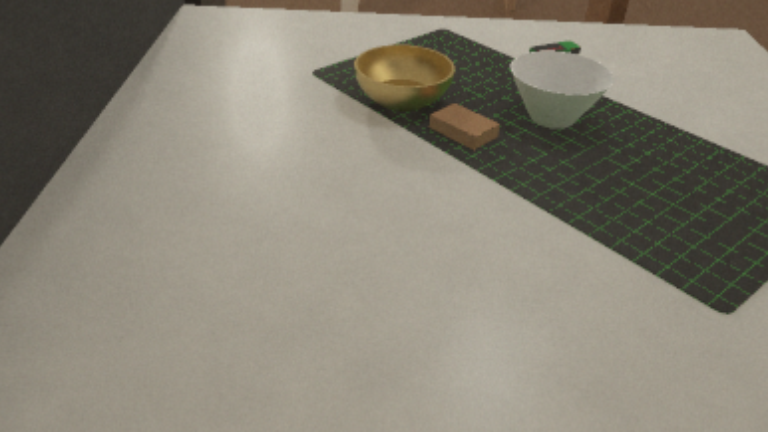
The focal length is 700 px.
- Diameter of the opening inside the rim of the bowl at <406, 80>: 0.127 m
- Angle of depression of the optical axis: 37 deg
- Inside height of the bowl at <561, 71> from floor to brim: 0.065 m
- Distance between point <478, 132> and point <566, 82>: 0.177 m
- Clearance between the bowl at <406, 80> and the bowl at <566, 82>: 0.073 m
